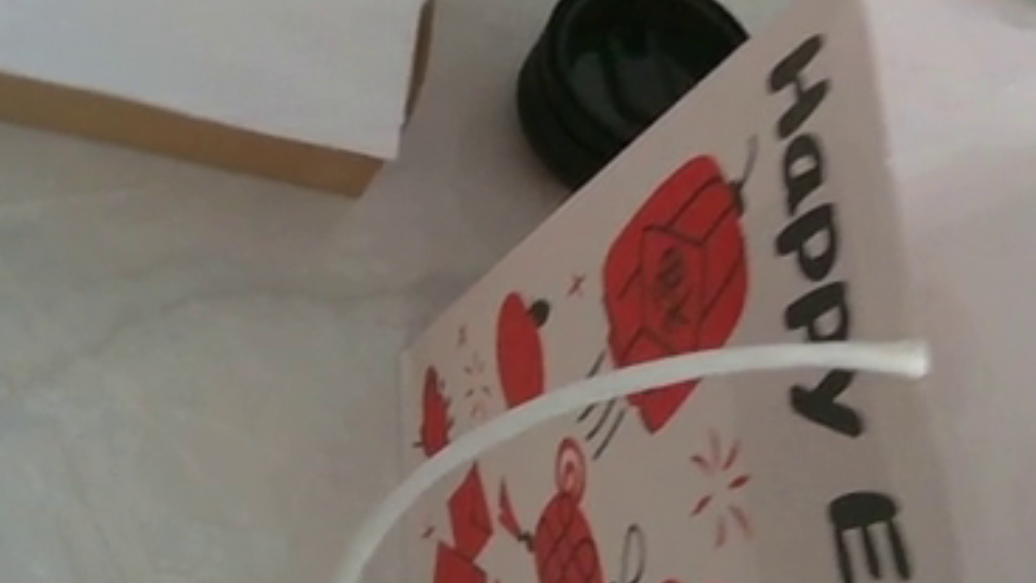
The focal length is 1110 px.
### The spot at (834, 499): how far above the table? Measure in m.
0.236

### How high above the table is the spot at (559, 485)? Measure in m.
0.124

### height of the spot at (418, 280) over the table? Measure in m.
0.000

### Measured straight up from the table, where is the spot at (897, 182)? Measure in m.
0.263

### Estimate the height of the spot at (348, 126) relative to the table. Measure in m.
0.065

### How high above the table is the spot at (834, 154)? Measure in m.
0.251

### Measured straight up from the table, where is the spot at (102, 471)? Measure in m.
0.000

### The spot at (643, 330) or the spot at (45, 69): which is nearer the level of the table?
spot at (45, 69)

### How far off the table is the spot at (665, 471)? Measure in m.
0.180

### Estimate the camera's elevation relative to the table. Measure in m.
0.381

